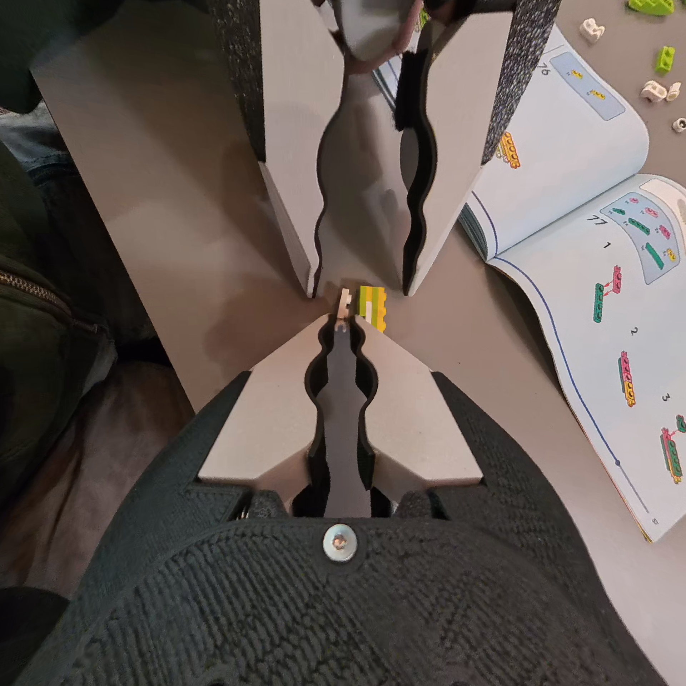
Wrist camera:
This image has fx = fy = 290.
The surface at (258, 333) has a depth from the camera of 15.1 centimetres.
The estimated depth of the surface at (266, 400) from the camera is 8.5 centimetres.
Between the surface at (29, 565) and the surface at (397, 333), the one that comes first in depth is the surface at (397, 333).
